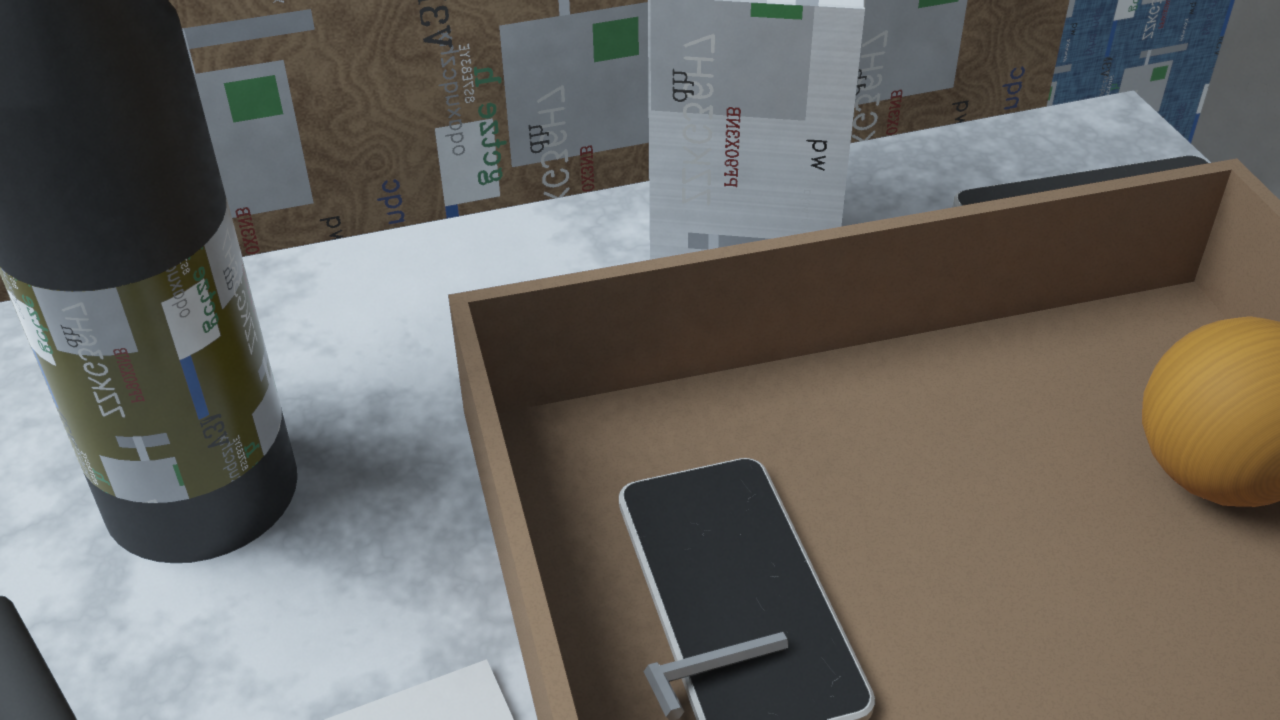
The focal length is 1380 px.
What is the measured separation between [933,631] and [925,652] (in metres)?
0.011

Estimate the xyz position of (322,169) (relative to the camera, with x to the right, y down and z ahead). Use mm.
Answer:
(-199, -119, 865)

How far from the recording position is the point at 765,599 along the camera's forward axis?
0.574m

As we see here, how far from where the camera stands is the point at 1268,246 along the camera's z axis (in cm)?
67.1

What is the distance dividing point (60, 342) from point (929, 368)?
40.0 cm

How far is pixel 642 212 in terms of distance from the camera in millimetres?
792

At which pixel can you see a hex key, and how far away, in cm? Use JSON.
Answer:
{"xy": [705, 664], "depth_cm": 54.1}

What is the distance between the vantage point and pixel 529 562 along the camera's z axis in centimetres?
50.9

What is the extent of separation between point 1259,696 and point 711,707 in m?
0.218

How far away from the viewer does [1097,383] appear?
68.0 centimetres

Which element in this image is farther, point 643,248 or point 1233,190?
point 643,248

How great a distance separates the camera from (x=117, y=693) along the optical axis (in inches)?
21.94

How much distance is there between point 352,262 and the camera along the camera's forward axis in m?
0.761

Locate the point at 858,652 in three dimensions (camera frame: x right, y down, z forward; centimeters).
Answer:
(8.9, 11.9, 56.4)

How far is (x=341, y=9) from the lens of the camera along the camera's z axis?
0.800m

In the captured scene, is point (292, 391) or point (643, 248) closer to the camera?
point (292, 391)

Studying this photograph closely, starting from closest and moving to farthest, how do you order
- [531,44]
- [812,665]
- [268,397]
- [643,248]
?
[812,665], [268,397], [643,248], [531,44]

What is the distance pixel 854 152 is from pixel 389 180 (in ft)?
0.966
